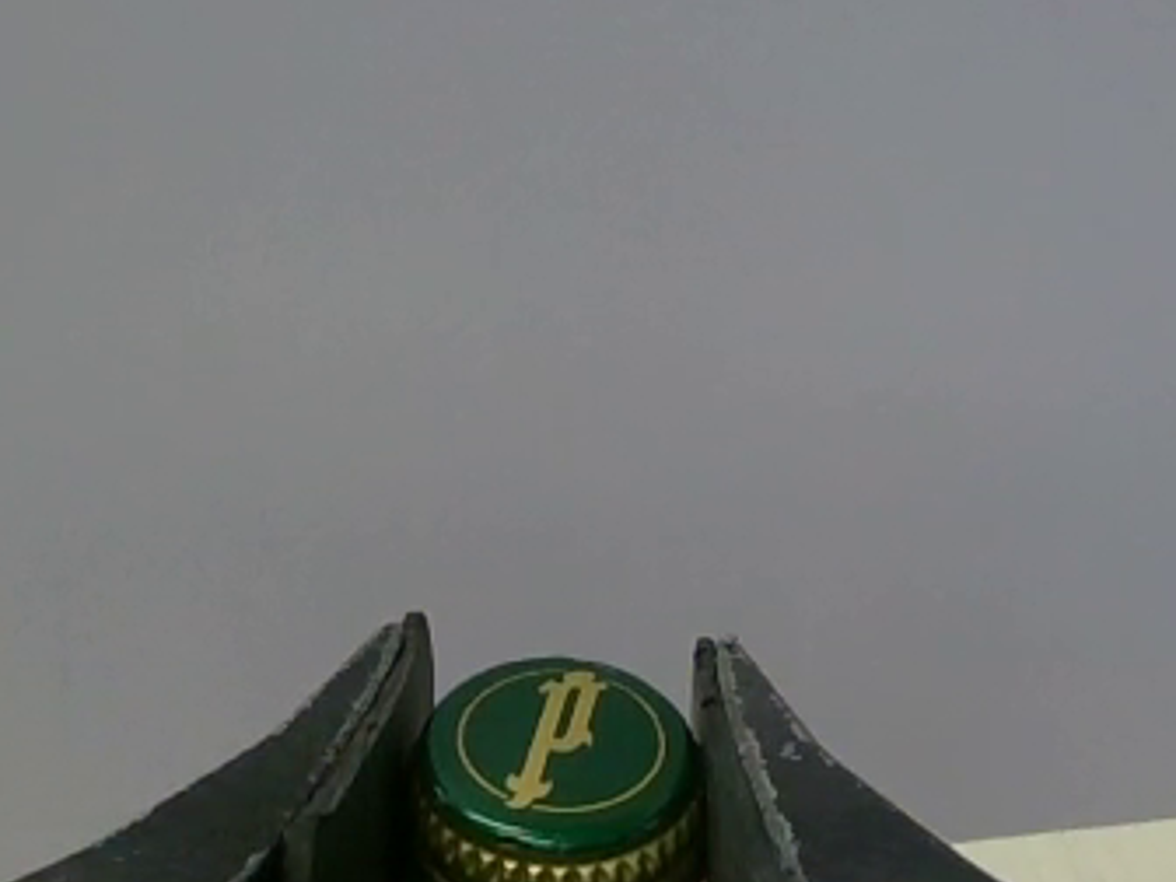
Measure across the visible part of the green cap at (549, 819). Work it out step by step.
Real size ~ 2.4 cm
Endpoints: (418, 819), (698, 819)
Size in pixels = 698 - 418 = 280 px
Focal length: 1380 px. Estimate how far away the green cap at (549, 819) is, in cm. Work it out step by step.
Distance from the camera = focal length * real size / size in pixels = 1380 * 2.4 / 280 = 11.8 cm
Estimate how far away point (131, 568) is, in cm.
42.6
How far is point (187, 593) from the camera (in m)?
0.435
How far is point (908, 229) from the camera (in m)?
0.407
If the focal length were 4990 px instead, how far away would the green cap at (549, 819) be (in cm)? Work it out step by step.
Distance from the camera = focal length * real size / size in pixels = 4990 * 2.4 / 280 = 42.8 cm
